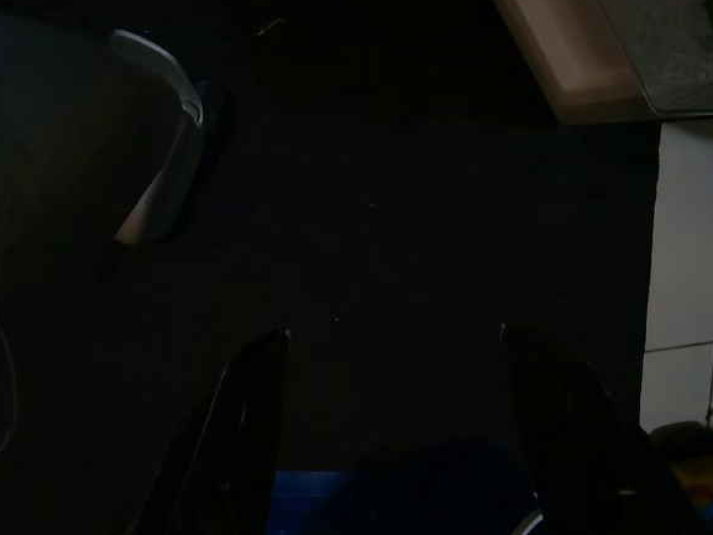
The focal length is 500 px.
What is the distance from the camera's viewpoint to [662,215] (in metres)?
0.705

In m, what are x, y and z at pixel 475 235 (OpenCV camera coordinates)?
(0.154, -0.042, 0.653)

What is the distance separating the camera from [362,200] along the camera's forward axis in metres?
0.616

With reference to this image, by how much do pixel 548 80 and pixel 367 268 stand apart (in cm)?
29.8

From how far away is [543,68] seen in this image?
533 mm

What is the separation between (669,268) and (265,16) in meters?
0.647

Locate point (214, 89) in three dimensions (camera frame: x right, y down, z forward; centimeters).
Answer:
(-16.2, -20.3, 56.2)

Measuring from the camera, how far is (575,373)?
0.271 ft

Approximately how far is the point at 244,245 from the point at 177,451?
1.814 ft

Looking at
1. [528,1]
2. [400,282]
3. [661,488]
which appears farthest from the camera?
[400,282]

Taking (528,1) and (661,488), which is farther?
(528,1)

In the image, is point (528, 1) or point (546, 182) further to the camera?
point (546, 182)

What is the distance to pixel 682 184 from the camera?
0.701 meters

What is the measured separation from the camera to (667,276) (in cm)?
72.9

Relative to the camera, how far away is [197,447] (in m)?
0.069

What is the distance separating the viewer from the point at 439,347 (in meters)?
0.673

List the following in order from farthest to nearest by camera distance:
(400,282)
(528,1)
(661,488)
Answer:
(400,282) → (528,1) → (661,488)

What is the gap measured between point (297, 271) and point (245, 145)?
16.4cm

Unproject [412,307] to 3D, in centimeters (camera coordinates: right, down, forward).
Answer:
(7.2, 5.1, 65.5)

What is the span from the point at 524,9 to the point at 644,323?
19.44 inches

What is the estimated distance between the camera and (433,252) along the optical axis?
644 mm

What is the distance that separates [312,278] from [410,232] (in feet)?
0.451

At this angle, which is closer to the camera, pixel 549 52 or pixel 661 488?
pixel 661 488
